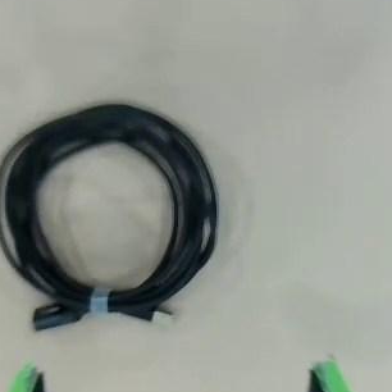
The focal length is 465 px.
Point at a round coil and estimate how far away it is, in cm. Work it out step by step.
Location: (105, 212)
Edge pixels: (97, 106), (114, 313)
Apparent span = √((114 - 97)² + (313 - 106)²) = 208 px
Actual span ≈ 13.0 cm
Distance = focal length · actual span / apparent span = 465 · 13.0 / 208 = 29.1 cm
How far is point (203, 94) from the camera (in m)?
0.288
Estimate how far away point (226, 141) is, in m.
0.293
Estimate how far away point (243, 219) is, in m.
0.299
